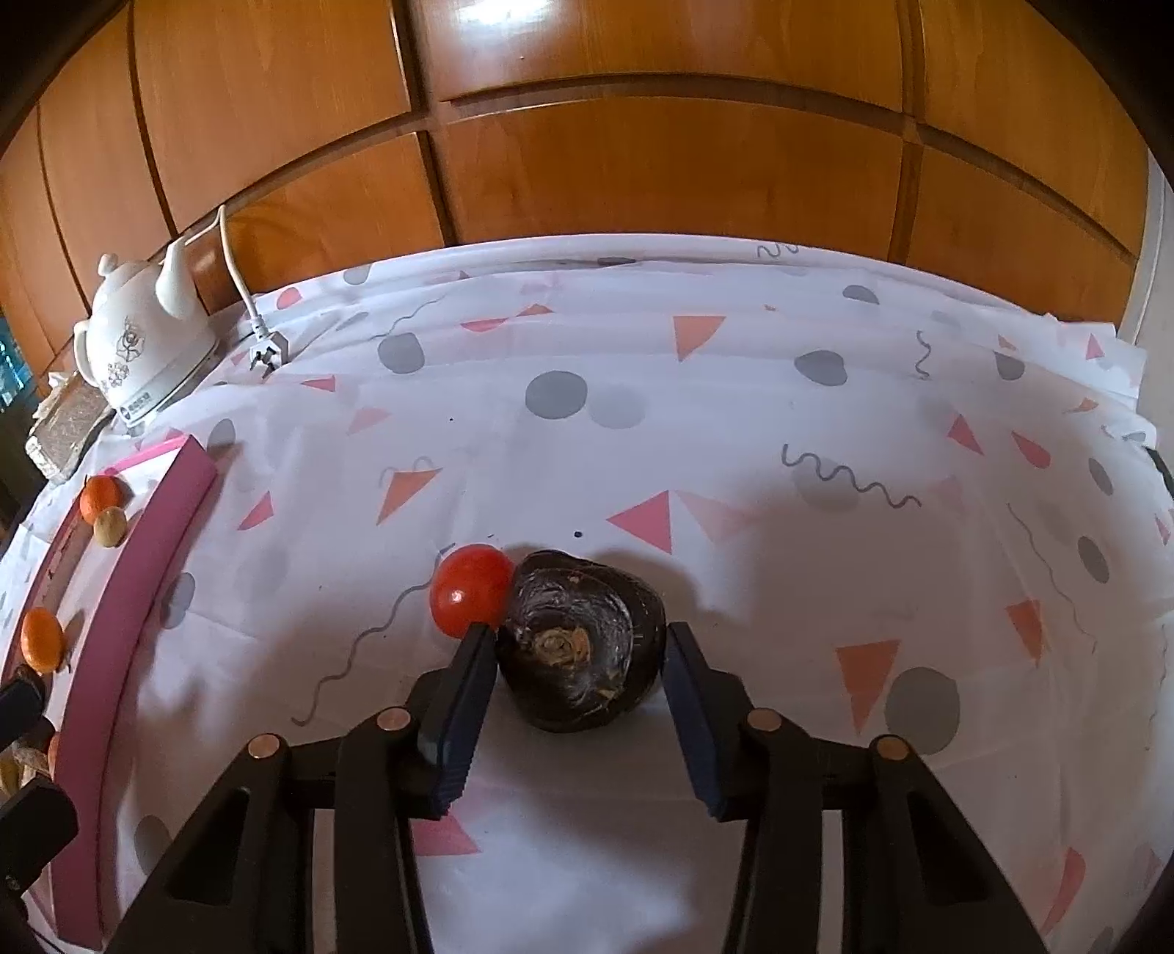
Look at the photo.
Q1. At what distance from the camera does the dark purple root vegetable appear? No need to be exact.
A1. 108 millimetres

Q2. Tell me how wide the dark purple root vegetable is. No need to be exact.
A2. 42 millimetres

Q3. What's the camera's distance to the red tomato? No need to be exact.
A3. 128 millimetres

